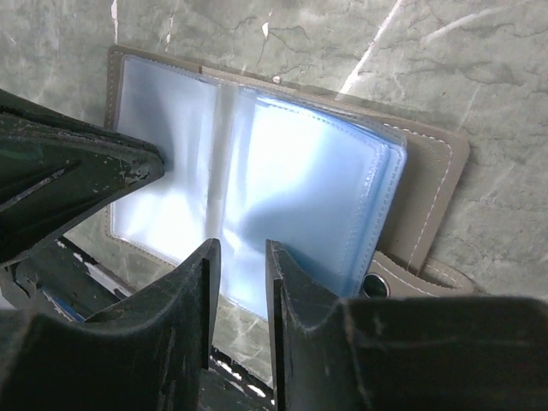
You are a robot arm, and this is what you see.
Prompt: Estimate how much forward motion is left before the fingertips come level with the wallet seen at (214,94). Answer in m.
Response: The forward offset of the wallet seen at (214,94) from the gripper's fingertips along the gripper's axis is 0.050m.

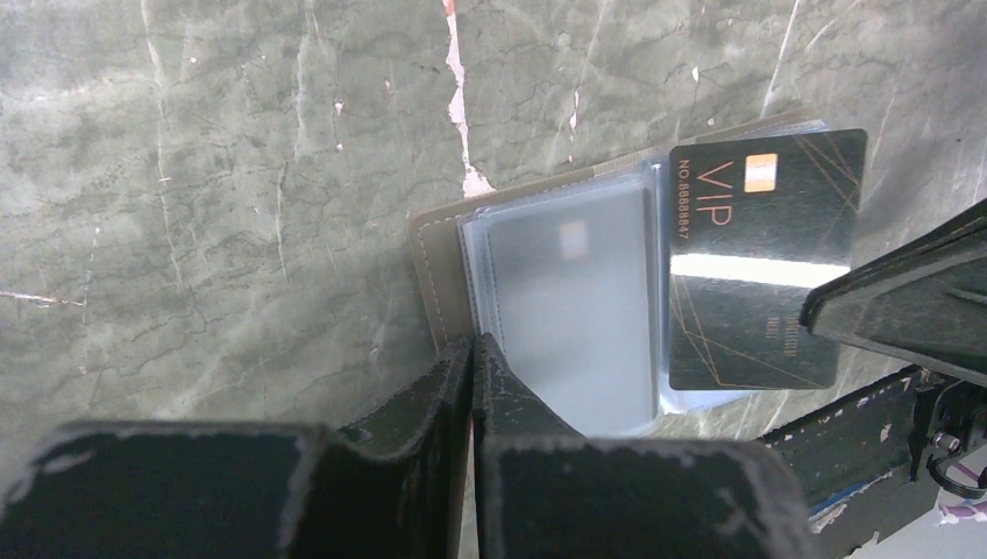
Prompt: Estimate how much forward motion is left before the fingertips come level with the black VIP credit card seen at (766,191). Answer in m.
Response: The forward offset of the black VIP credit card seen at (766,191) from the gripper's fingertips along the gripper's axis is 0.035m.

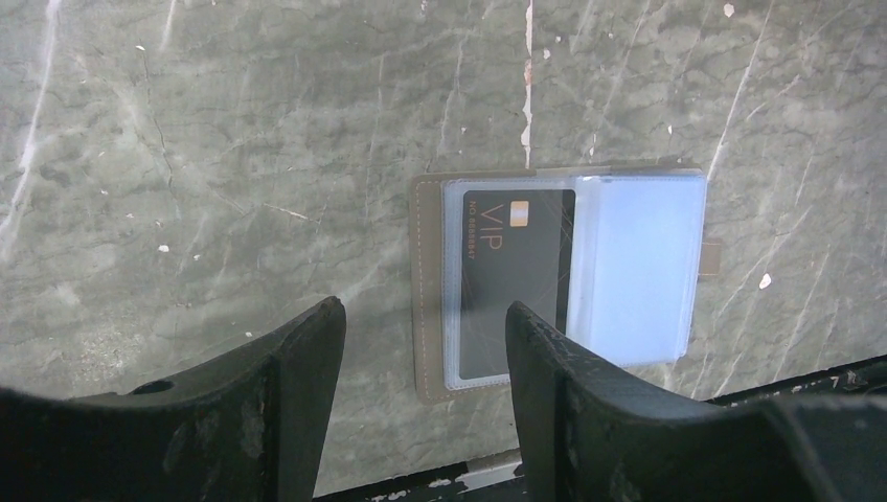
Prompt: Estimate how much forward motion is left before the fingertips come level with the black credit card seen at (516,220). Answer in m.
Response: The forward offset of the black credit card seen at (516,220) from the gripper's fingertips along the gripper's axis is 0.055m.

